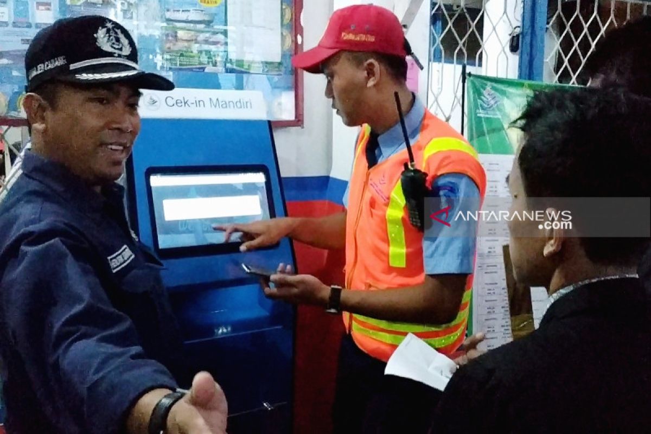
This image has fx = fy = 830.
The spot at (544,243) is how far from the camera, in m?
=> 1.34 m.
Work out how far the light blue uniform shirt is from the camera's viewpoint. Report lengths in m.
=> 1.70 m.
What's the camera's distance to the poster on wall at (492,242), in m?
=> 2.40 m.
